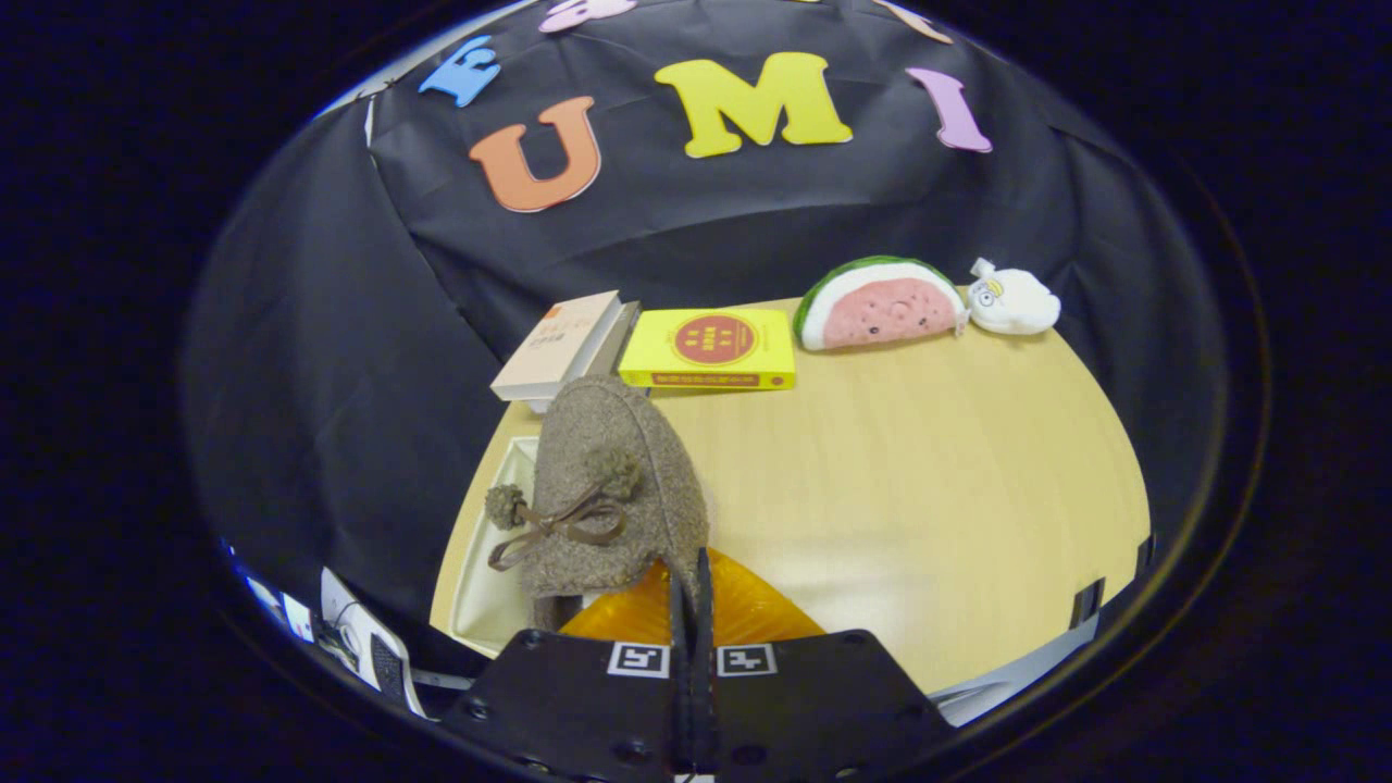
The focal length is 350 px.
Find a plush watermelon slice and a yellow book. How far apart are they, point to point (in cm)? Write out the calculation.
Plush watermelon slice: pixel (879, 305), depth ≈ 48.5 cm
Yellow book: pixel (712, 348), depth ≈ 54.6 cm
Gap across the image ≈ 27.2 cm
Depth gap = 54.6 - 48.5 = 6.1 cm
Total distance = √(gap across the image² + depth gap²) = √(27.2² + 6.1²) = 27.9 cm
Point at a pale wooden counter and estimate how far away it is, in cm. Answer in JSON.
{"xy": [924, 489], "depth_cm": 34.7}
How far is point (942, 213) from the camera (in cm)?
59.2
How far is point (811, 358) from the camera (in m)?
0.574
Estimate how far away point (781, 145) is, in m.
0.541
